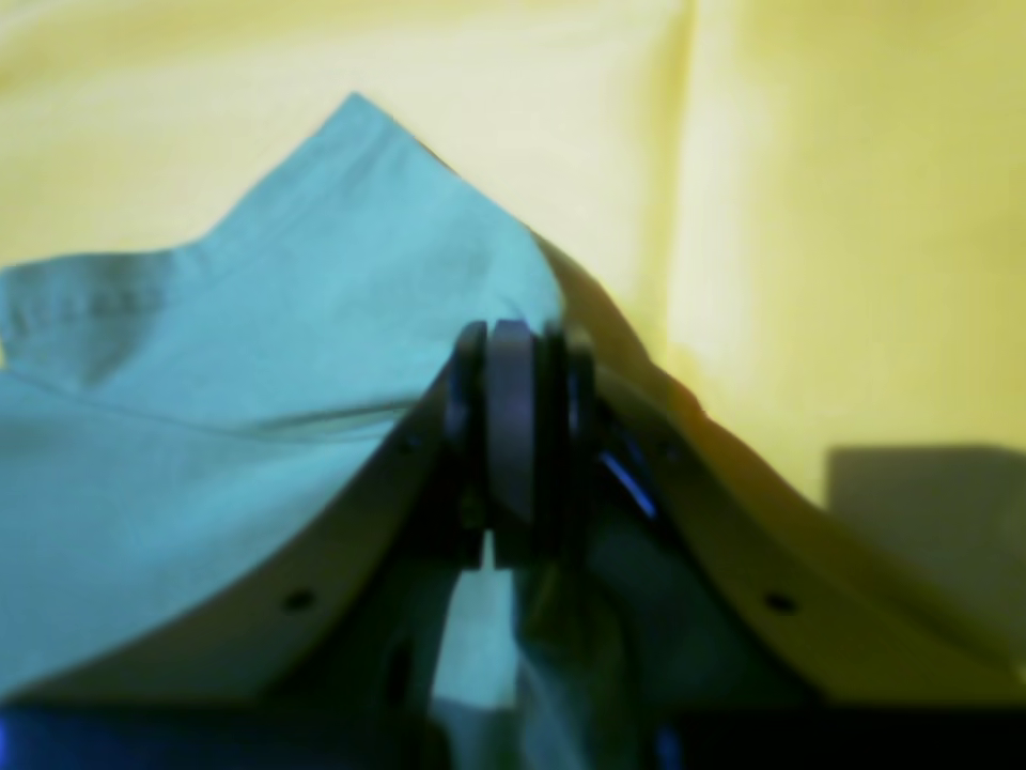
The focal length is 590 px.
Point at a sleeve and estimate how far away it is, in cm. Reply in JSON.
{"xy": [80, 310], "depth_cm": 16.6}
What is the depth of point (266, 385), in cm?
15.2
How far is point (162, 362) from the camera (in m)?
0.162
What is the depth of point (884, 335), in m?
0.130
